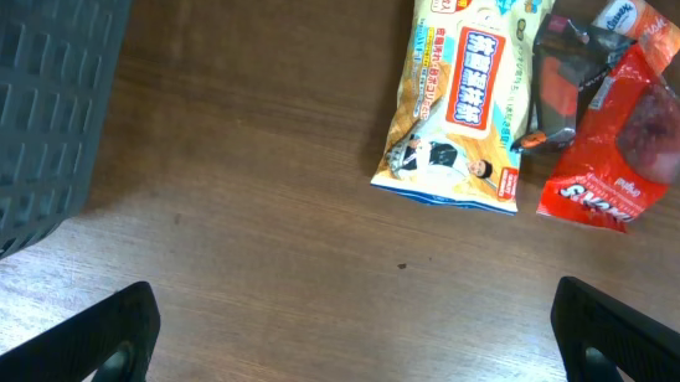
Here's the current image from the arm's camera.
If the gripper moved a little to the right in this view, would it get closer to the yellow pack?
=> yes
If the dark small packet located at (578, 48) slid into the yellow pack, which way would the yellow pack get knocked from the camera's view, right or left?
=> left
If the robot was trying to centre the dark small packet located at (578, 48), did its aim overshoot to the right?
=> no
If a plan requires the small orange packet located at (628, 16) to be left of the gripper in the camera view, is that requirement met?
=> no
To separate the small orange packet located at (628, 16) from the gripper, is it good advice to move the small orange packet located at (628, 16) toward the camera image's left?
=> no
